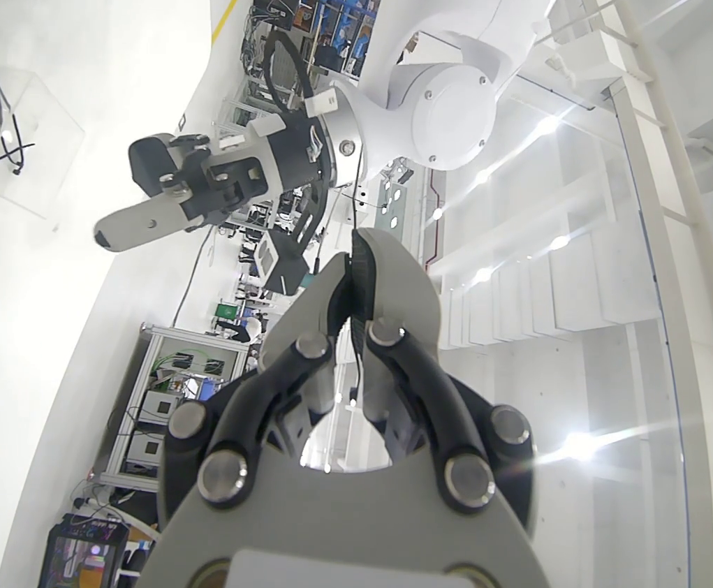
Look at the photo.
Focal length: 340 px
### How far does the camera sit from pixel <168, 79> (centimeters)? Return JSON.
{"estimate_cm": 50.8}

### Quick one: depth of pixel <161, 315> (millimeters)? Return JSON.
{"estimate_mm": 3505}

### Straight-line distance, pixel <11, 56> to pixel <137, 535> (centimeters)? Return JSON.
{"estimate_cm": 365.6}

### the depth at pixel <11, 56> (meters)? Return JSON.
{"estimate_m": 0.214}

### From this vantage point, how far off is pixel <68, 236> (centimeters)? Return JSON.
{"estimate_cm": 38.8}

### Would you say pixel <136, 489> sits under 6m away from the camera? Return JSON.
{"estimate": true}

